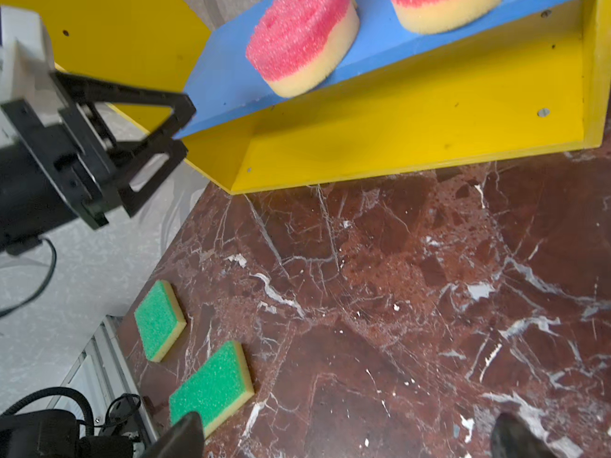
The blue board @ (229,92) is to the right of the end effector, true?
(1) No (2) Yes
1
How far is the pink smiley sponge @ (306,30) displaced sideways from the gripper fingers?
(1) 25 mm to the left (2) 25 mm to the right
1
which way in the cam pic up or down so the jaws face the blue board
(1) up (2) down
1
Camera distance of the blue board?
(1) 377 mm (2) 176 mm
1
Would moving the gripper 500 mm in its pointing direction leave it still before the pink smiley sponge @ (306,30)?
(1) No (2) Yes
1
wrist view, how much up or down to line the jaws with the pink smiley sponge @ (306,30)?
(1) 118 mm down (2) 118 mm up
2
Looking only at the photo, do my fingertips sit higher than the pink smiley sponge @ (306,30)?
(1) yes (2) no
2
